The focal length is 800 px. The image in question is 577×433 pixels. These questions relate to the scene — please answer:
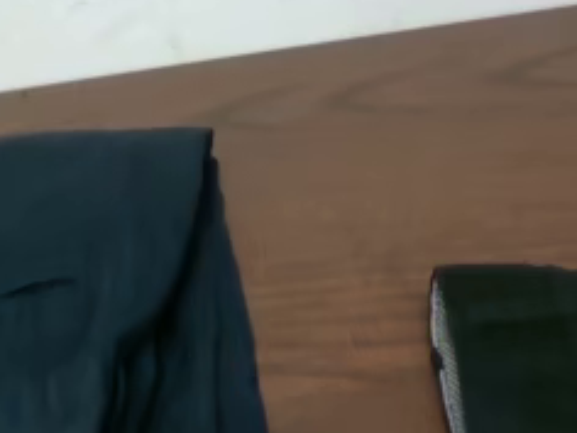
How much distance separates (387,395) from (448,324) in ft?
0.123

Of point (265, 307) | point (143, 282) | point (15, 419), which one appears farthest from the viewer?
point (265, 307)

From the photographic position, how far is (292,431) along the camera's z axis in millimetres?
306

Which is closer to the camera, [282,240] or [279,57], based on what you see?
[282,240]

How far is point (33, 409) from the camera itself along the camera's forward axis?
0.265 meters

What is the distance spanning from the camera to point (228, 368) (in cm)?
30.9

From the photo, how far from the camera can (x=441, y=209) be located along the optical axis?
16.07 inches

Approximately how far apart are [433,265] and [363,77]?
0.682ft

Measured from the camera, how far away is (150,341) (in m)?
0.305

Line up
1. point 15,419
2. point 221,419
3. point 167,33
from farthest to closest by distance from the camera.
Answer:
point 167,33
point 221,419
point 15,419

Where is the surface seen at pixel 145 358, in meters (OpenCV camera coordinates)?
(-0.053, 0.052, 0.298)

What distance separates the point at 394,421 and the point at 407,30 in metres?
0.370

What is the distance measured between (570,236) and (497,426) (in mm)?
140

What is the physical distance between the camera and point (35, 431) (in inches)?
10.22

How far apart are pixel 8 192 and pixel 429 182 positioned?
216 millimetres

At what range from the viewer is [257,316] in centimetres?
36.1

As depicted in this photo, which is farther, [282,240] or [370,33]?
[370,33]

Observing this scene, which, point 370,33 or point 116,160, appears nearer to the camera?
point 116,160

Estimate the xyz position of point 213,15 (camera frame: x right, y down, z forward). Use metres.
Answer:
(-0.056, -0.149, 0.580)

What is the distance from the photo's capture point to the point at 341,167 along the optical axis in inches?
17.86

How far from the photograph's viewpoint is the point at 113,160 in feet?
1.271

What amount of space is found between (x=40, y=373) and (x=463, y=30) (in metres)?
0.421

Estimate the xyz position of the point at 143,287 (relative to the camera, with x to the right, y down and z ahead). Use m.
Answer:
(-0.058, 0.028, 0.317)
